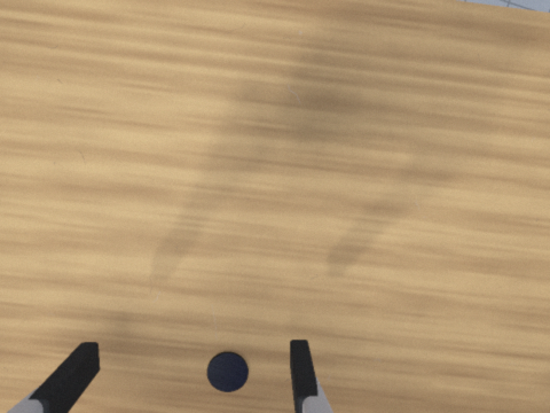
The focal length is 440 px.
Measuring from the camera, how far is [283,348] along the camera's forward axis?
0.660 feet

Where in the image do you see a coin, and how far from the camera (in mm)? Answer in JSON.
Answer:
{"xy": [227, 372], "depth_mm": 200}

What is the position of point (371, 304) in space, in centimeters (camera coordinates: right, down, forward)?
(4.4, 4.4, 20.0)

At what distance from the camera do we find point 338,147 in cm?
19.0

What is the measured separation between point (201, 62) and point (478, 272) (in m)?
0.152

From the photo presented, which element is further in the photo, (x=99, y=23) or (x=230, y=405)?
(x=230, y=405)

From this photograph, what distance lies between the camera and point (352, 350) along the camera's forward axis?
0.202m

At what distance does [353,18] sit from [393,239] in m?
0.095

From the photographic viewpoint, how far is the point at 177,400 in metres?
0.203

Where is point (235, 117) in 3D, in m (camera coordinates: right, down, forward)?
(-0.017, -0.038, 0.187)

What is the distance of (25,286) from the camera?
0.635 feet

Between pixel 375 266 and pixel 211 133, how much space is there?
9.3cm

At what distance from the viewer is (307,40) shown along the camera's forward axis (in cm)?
18.3

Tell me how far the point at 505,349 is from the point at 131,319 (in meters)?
0.172

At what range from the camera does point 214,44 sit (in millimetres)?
182

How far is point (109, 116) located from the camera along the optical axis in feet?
0.606
